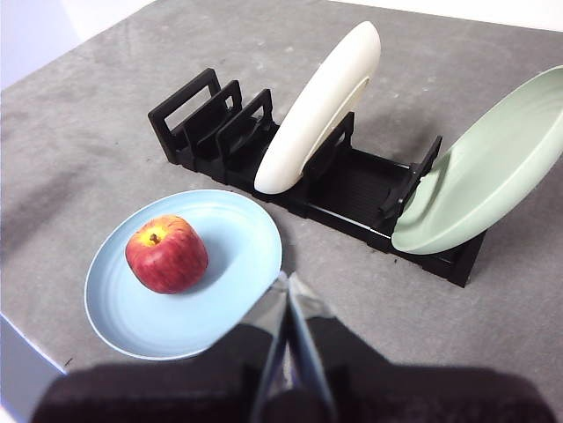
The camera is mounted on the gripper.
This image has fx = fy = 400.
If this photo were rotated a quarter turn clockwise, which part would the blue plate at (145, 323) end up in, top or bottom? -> top
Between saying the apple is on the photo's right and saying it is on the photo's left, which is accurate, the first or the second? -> the second
